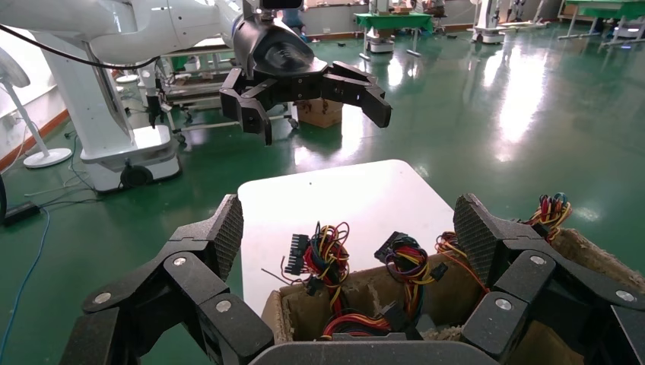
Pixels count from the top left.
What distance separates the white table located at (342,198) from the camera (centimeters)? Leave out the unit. 91.9
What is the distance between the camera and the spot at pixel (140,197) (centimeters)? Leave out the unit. 210.4
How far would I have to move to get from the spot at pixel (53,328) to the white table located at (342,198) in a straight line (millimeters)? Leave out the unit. 1361
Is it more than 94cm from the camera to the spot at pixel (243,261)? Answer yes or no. No
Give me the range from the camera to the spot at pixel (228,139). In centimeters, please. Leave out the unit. 271.9
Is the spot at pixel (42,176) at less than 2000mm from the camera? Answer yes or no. No
